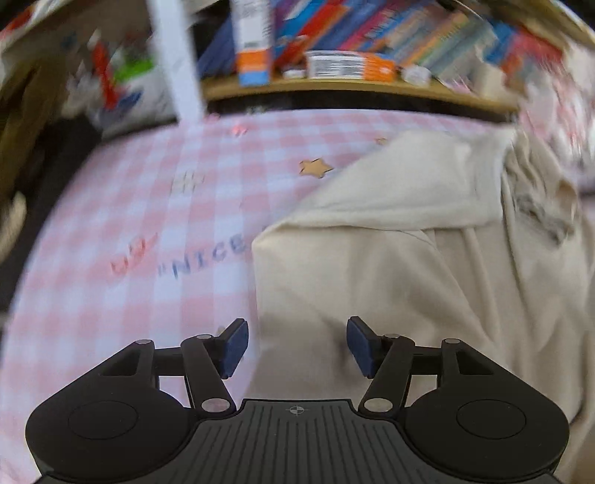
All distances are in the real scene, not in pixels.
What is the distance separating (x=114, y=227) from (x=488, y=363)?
0.306 meters

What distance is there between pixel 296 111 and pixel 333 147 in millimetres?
116

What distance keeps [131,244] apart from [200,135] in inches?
7.45

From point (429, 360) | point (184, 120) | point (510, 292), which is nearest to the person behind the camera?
point (429, 360)

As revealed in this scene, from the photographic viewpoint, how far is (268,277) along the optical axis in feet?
0.596

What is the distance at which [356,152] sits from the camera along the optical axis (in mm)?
300

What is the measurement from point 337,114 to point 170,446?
1.346ft

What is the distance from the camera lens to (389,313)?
16.7 centimetres

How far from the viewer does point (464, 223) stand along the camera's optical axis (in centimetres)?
21.1

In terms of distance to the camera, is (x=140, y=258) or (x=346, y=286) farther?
(x=140, y=258)

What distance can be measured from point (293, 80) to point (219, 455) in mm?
439

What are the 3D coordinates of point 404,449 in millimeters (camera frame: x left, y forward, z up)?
(-22, 44, -39)

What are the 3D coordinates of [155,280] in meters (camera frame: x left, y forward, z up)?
(0.113, 0.200, -0.019)

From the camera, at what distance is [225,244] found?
0.220 metres

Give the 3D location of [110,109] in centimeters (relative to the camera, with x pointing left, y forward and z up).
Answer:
(33.5, 36.1, 26.2)

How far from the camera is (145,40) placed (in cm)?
36.6

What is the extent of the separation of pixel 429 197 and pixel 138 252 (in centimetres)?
25.7

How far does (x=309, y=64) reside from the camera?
0.344 m

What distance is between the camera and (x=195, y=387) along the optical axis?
6.6 centimetres

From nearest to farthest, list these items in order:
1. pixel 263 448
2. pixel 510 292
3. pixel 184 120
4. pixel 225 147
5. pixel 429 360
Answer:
1. pixel 263 448
2. pixel 429 360
3. pixel 510 292
4. pixel 225 147
5. pixel 184 120

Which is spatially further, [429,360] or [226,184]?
[226,184]

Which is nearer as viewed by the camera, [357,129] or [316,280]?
[316,280]

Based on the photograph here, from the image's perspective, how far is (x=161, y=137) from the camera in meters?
0.341
